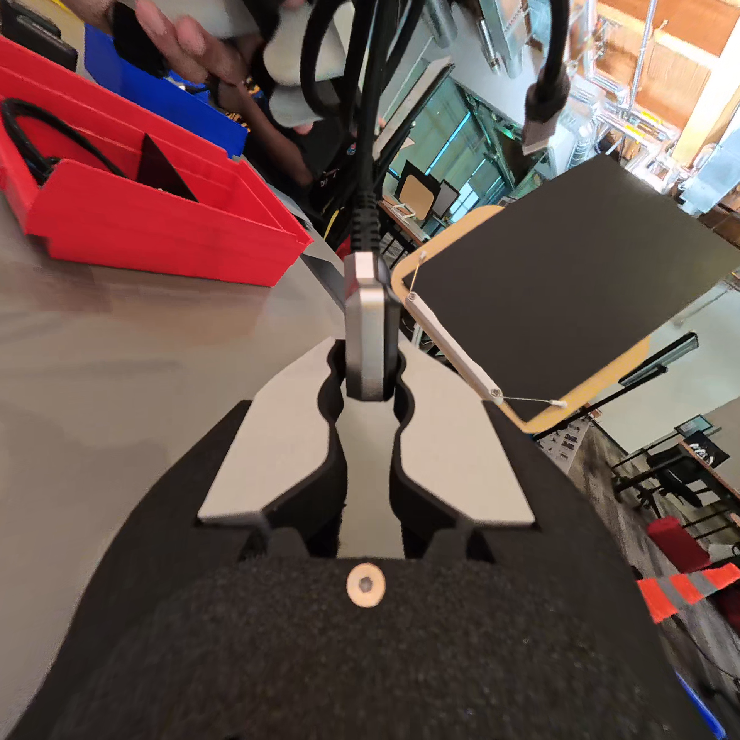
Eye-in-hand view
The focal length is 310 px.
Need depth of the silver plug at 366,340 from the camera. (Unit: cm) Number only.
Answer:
11.2
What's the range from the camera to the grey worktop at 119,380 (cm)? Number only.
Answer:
25.4
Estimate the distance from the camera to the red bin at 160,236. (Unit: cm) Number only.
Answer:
32.5
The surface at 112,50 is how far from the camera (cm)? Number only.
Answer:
61.8
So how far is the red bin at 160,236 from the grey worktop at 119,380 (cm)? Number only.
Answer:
16.5
